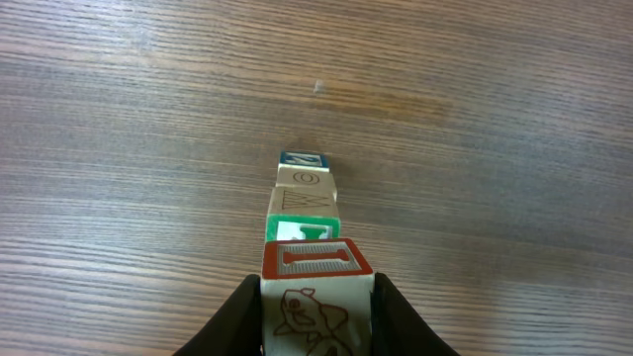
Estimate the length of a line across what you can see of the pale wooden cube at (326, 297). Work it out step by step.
True span ≈ 2.8 cm
Opposite edges: (261, 297), (370, 297)
Apparent span = 370 - 261 = 109 px
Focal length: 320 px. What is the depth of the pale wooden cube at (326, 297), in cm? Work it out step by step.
Depth = focal length · true span / apparent span = 320 · 2.8 / 109 = 8.2 cm
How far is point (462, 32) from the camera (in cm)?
19.0
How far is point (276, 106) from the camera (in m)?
0.20
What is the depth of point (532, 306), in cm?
26.4
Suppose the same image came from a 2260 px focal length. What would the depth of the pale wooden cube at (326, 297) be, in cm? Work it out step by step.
Depth = focal length · true span / apparent span = 2260 · 2.8 / 109 = 58.1 cm
